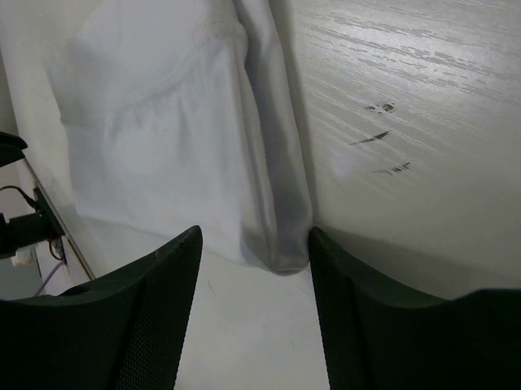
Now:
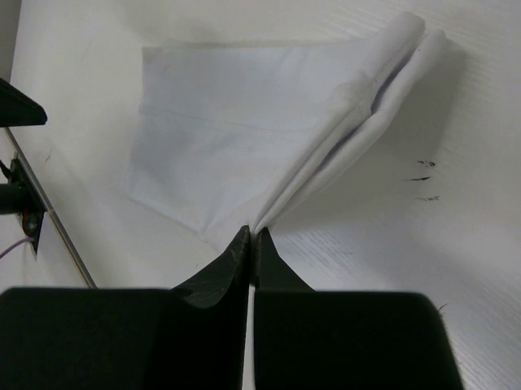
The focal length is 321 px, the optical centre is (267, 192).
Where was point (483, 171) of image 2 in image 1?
[479, 100]
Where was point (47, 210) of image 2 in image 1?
[65, 233]
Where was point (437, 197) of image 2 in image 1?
[406, 166]
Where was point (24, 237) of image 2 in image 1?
[59, 261]
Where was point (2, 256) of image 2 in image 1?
[54, 277]
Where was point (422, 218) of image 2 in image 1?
[390, 203]
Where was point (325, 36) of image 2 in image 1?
out of view
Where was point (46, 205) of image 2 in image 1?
[64, 228]
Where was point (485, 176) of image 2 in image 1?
[484, 111]
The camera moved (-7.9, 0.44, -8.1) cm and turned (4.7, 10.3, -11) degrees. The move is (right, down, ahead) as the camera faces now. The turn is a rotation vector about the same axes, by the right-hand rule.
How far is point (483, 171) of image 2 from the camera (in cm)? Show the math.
Same point in image 1: (479, 100)
Lens distortion: small
Without the rotation = (479, 100) rotated by (-4.7, -10.3, 11) degrees = (412, 167)
Parallax in x = 412 - 483 = -71 px
Pixels from centre = 412 - 267 = 145 px
Depth = (focal length · move right - pixels from centre · move ahead) / parallax = (321 · (-7.9) - 145 · (-8.1)) / (-71) = (-2535.9 - (-1174.5)) / (-71) = -1361.4 / (-71) = 19.2 cm
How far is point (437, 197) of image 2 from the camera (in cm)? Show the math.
Same point in image 1: (406, 166)
Lens distortion: small
Without the rotation = (406, 166) rotated by (-4.7, -10.3, 11) degrees = (342, 213)
Parallax in x = 342 - 437 = -95 px
Pixels from centre = 342 - 267 = 75 px
Depth = (focal length · move right - pixels from centre · move ahead) / parallax = (321 · (-7.9) - 75 · (-8.1)) / (-95) = (-2535.9 - (-607.5)) / (-95) = -1928.4 / (-95) = 20.3 cm
